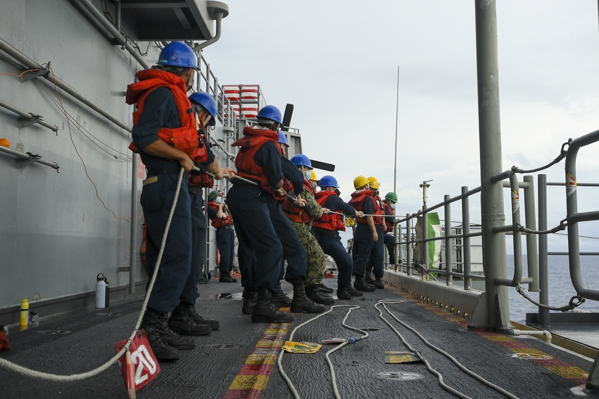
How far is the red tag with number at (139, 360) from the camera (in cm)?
260.0
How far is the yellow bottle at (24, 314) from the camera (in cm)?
483.2
